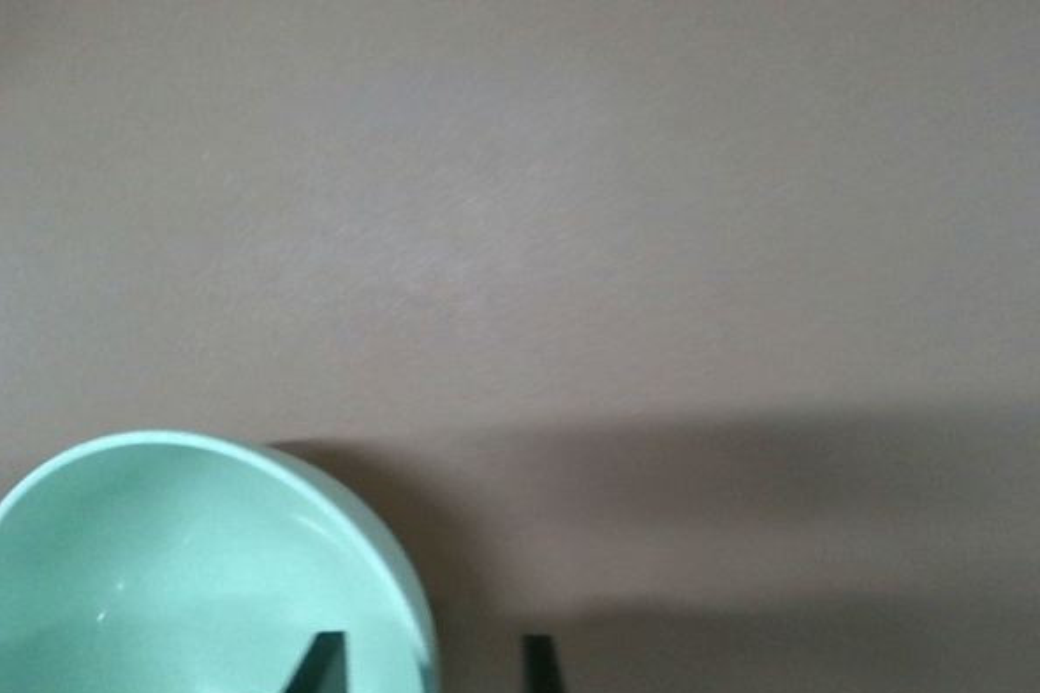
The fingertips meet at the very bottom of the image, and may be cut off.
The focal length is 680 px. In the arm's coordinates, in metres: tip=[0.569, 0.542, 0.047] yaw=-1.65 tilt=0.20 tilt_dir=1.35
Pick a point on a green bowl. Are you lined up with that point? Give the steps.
Green bowl: pixel (153, 579)
Spot straight below the gripper: (436, 672)
Gap right in the picture: about -0.099 m
Gap up in the picture: about 0.008 m
Picture right, in the arm's axes = (cos(yaw), sin(yaw)) = (cos(-1.65), sin(-1.65)) = (-0.079, -0.997)
Picture up, in the arm's axes = (-sin(yaw), cos(yaw)) = (0.997, -0.079)
Move = gap right * picture right + gap up * picture up = -0.099 * (-0.079, -0.997) + 0.008 * (0.997, -0.079) = (0.016, 0.098) m
Target = tip + move = (0.569, 0.542) + (0.016, 0.098) = (0.585, 0.640) m
Length of the move = sqrt(0.016^2 + 0.098^2) = 0.099 m
Lined up (within 0.02 m)? 0.099 >= 0.02, so no
